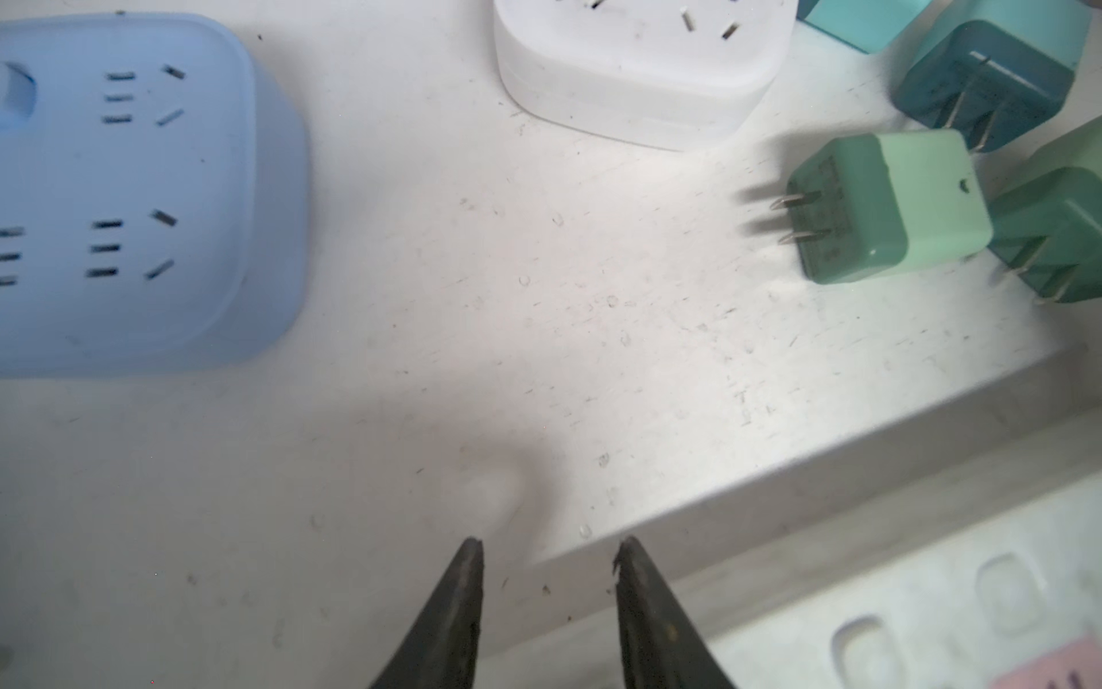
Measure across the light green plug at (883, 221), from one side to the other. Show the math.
Physical span ≈ 4.1 cm
Edges: (868, 134), (892, 273)
Span in pixels = √((892 - 868)² + (273 - 134)²) = 141 px
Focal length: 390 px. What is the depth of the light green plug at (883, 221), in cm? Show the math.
Depth = focal length · physical span / span in pixels = 390 · 4.1 / 141 = 11.3 cm
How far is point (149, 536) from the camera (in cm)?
11.8
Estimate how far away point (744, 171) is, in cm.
14.4
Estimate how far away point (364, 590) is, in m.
0.119
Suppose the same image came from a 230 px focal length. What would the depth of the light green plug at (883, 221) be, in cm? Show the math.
Depth = focal length · physical span / span in pixels = 230 · 4.1 / 141 = 6.7 cm
